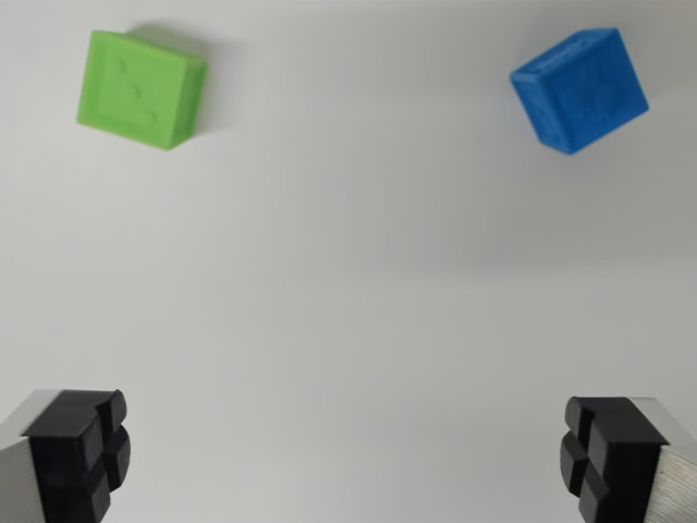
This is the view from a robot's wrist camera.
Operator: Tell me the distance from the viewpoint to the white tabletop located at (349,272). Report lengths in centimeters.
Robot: Roughly 41.9 centimeters.
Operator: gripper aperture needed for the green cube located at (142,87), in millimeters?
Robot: I'd estimate 70 millimeters.
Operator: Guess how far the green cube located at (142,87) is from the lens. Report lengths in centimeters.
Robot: Close to 32.4 centimeters.
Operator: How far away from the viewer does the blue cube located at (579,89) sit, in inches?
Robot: That's 13.2 inches.
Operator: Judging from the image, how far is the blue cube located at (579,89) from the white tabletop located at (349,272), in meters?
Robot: Approximately 0.198 meters.
